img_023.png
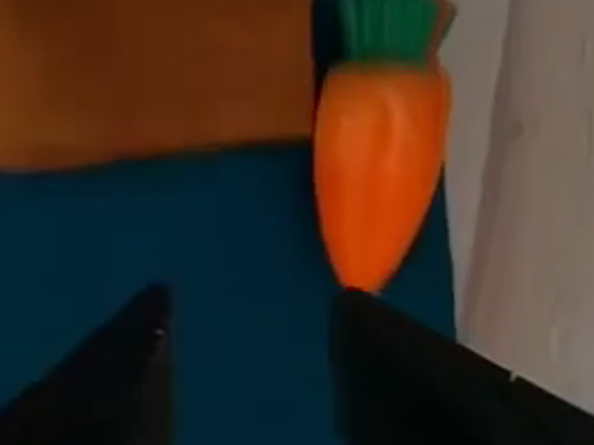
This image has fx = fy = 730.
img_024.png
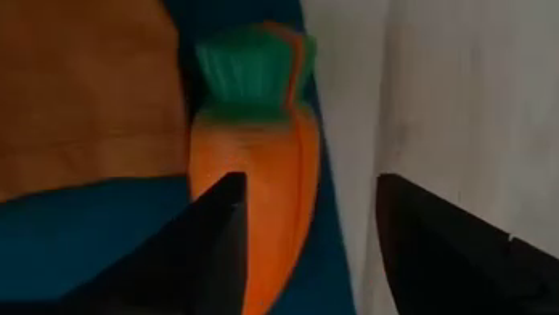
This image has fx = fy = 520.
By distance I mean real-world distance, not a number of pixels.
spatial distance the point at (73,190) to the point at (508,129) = 15.5 centimeters
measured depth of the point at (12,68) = 15.8 centimeters
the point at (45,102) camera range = 16.3 centimeters
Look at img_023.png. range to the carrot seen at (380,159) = 22.1 centimeters
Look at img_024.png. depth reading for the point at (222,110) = 14.9 centimeters
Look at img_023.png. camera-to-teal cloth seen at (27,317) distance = 24.2 centimeters
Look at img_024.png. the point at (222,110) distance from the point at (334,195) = 6.2 centimeters
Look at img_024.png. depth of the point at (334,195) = 19.0 centimeters
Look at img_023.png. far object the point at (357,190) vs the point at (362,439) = the point at (357,190)
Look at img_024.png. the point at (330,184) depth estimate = 18.8 centimeters
